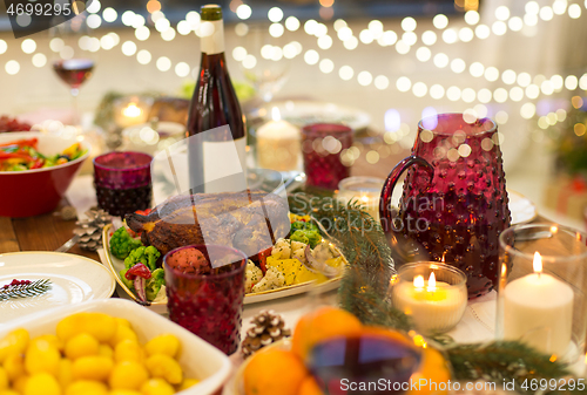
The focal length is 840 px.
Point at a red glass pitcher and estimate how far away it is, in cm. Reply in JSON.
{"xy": [452, 198], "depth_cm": 101.4}
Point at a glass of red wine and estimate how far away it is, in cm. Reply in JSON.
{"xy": [72, 56], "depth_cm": 169.5}
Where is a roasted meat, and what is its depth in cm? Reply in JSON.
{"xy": [215, 220], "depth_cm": 105.7}
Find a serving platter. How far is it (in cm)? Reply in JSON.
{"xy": [248, 297], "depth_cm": 102.6}
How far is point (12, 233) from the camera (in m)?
1.285
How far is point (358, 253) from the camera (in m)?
1.049
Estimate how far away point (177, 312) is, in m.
0.933
